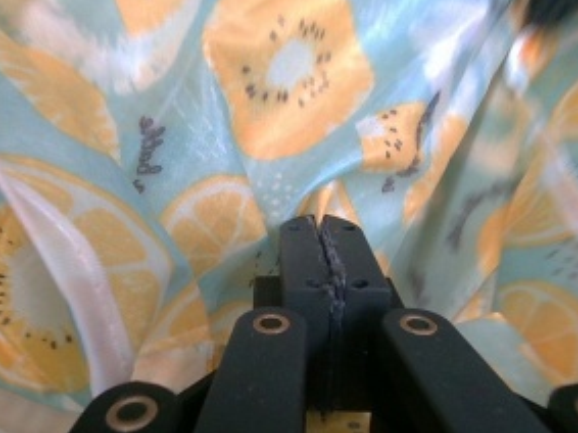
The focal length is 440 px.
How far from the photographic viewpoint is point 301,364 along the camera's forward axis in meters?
0.063

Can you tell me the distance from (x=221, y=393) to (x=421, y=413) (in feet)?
0.087

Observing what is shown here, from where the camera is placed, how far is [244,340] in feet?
0.223

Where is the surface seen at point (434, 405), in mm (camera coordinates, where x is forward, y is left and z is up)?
(56, -18, -24)

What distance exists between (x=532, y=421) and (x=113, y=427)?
5.1cm

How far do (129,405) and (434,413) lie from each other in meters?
0.040

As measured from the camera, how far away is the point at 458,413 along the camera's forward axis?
0.054 m

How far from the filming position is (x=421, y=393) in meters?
0.059

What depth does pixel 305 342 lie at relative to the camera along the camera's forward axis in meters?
0.068

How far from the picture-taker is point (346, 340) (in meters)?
0.083

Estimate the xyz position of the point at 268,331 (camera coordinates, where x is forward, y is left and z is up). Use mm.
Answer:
(71, 3, -19)

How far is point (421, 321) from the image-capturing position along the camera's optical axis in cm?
7.5

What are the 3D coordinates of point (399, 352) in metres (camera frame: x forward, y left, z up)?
(0.066, -0.016, -0.020)

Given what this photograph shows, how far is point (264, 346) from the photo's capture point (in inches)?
2.64

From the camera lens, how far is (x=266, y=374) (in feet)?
0.199
